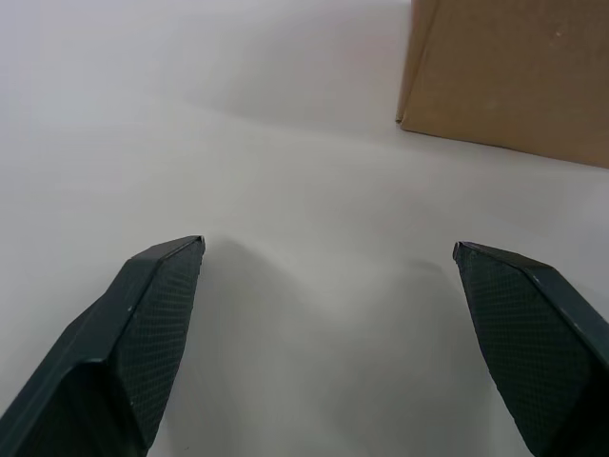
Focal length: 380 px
- how far away is the spot at (400, 129) from the spot at (236, 264)
In cm, please.
- 7.7 centimetres.
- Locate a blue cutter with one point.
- No blue cutter in view.
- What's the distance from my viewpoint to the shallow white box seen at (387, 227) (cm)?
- Not in this picture.
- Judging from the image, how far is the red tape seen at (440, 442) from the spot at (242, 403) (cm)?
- No red tape visible.
- Find the box. Give the pixel, then the depth in cm.
- (510, 77), 10.4 centimetres
